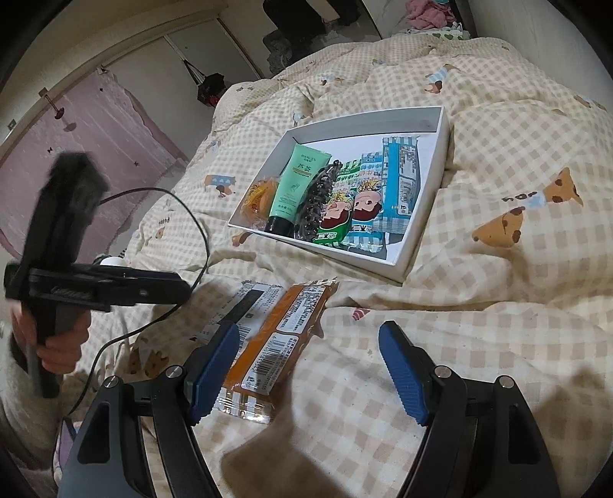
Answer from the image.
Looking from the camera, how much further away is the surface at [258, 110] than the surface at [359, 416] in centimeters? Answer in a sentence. Behind the surface at [359, 416], at a greater camera distance, sits the surface at [258, 110], by 34.2 cm.
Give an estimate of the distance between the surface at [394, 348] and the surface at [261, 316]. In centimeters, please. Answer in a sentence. Between the surface at [394, 348] and the surface at [261, 316], the distance is 11.4 cm.
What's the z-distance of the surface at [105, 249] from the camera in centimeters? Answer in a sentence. The range from the camera to the surface at [105, 249] is 112.8 cm.
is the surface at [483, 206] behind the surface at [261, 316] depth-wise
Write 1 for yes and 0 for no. 0
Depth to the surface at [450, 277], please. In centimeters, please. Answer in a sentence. Looking through the camera, the surface at [450, 277] is about 11.6 cm away.
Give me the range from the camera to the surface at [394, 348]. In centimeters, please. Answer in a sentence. The distance from the camera to the surface at [394, 348] comes out to 8.9 cm.
